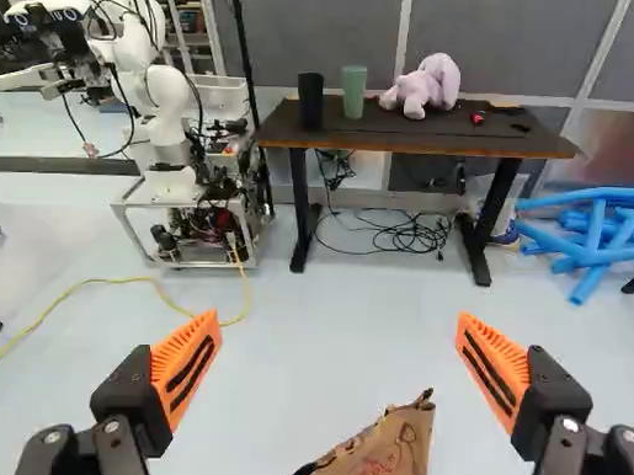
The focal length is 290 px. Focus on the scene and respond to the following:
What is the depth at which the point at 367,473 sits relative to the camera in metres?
0.612

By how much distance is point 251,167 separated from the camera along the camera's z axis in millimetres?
1371

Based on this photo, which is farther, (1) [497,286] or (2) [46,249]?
(2) [46,249]

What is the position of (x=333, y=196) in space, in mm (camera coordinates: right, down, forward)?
(100, -252, 1829)

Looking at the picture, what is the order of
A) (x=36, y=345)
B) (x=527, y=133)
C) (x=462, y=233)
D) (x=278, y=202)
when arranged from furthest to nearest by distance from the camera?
(x=278, y=202)
(x=462, y=233)
(x=36, y=345)
(x=527, y=133)

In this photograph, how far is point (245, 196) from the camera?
4.041 ft

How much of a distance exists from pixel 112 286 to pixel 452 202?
71.90 inches

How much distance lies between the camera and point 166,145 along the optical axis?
1109 millimetres

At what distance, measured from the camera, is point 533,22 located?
1.204 m

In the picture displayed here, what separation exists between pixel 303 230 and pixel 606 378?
4.385ft

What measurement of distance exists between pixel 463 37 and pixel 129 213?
2.013 metres

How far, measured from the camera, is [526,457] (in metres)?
0.104

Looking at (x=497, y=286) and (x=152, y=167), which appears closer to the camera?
(x=152, y=167)

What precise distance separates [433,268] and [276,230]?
0.871 m

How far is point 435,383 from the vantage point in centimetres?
95.2

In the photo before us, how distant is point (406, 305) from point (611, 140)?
4.555 ft

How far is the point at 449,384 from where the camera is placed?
0.945 meters

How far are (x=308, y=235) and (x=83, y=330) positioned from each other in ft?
3.359

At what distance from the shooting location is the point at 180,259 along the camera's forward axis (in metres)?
1.406

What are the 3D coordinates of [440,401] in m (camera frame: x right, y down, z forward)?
(0.404, 0.540, 0.903)

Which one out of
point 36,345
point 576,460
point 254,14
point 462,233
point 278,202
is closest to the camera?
point 576,460

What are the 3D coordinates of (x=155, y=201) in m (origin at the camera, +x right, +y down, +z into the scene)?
(-0.598, -0.133, 1.148)

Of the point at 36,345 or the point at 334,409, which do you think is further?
the point at 36,345
